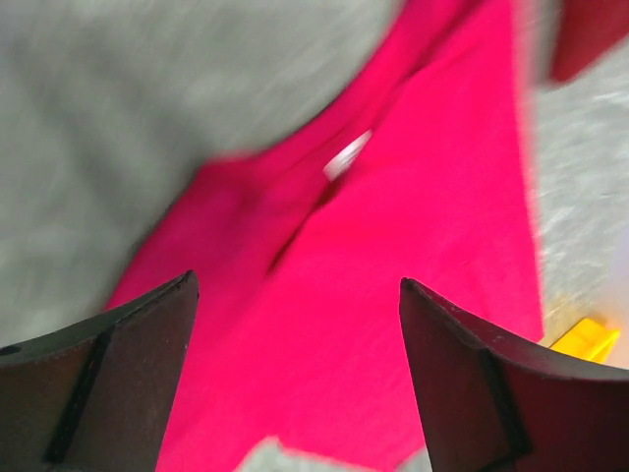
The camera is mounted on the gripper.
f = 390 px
jaw tips to the small white neck label forward along the gripper's pointing direction - 11 cm
the small white neck label left-right relation to gripper - right
